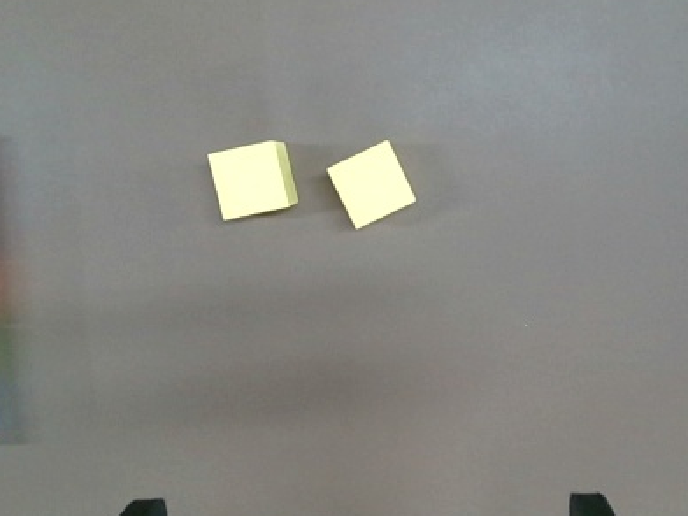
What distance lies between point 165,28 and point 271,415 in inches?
15.63

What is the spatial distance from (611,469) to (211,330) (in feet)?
1.450

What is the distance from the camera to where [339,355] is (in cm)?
70.0

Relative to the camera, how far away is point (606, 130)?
0.643 metres

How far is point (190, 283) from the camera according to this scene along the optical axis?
27.71 inches

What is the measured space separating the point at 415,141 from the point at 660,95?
0.800 feet

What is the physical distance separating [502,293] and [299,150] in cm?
24.8

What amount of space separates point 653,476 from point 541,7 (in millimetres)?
494

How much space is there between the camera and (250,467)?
0.726m

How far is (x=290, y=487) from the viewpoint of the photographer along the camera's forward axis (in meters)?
0.725

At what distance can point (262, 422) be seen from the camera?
28.25 inches

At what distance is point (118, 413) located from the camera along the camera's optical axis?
73.1cm

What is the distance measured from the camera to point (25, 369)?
2.408 ft

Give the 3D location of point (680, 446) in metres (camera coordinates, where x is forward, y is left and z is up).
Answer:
(0.678, -0.353, -0.199)

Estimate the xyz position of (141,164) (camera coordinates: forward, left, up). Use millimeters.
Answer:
(692, 197, 93)

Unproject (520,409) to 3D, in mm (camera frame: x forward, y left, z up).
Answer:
(690, -183, -158)

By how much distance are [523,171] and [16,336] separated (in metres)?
0.542

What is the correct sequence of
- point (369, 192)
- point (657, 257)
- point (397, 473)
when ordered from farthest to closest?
1. point (397, 473)
2. point (657, 257)
3. point (369, 192)

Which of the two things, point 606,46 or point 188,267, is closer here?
point 606,46

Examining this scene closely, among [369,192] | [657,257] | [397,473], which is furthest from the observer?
[397,473]

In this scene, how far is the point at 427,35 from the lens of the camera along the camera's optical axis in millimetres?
647

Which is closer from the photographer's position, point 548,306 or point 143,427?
point 548,306

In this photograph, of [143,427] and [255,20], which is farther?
[143,427]
